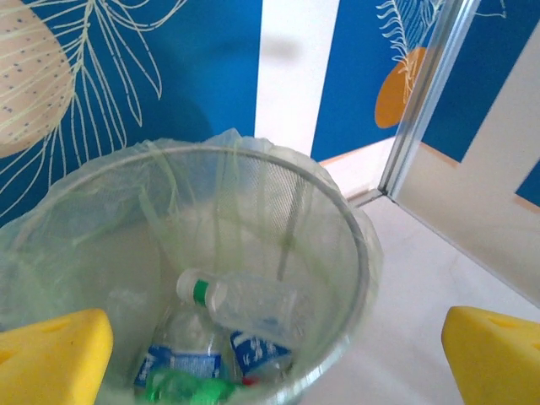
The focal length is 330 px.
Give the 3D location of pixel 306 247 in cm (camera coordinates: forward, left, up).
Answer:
(34.5, -3.8, -4.7)

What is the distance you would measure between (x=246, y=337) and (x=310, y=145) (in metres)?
0.343

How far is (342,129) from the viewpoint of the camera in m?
0.610

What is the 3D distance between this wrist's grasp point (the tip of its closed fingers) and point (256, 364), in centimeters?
29.1

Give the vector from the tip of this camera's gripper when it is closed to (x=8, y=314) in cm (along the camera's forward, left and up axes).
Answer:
(9.7, 15.4, -3.0)

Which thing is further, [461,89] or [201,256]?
[461,89]

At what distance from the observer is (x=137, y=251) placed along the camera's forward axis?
0.360 metres

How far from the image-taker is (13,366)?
0.063 meters

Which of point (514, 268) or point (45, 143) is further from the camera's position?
point (514, 268)

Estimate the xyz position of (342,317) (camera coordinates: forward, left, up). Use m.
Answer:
(0.221, -0.048, -0.077)

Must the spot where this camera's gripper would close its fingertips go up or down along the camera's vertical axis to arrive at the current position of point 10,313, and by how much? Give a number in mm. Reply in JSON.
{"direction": "down", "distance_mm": 30}

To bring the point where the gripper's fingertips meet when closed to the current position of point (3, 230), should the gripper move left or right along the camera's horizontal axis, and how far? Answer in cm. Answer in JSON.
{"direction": "left", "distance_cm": 18.9}

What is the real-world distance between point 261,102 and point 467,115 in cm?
42.4

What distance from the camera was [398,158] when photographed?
76.1 centimetres

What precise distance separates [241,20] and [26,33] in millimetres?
212

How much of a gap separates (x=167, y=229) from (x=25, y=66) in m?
0.200

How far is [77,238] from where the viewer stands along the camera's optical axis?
0.946ft

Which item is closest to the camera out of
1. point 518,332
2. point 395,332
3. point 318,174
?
point 518,332

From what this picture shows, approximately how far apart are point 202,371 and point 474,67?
2.169 feet

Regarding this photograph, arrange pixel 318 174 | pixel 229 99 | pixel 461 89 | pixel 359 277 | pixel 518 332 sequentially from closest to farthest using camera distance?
pixel 518 332 → pixel 359 277 → pixel 318 174 → pixel 229 99 → pixel 461 89

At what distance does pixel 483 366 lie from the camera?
0.077 metres

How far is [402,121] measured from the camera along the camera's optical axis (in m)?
0.710

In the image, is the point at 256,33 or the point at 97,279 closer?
the point at 97,279

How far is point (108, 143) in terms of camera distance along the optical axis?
1.234 ft

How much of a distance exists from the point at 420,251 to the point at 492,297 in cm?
13.9

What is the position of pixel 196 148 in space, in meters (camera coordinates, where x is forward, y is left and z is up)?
(0.339, 0.076, 0.054)

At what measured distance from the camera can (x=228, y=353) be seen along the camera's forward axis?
37.7 cm
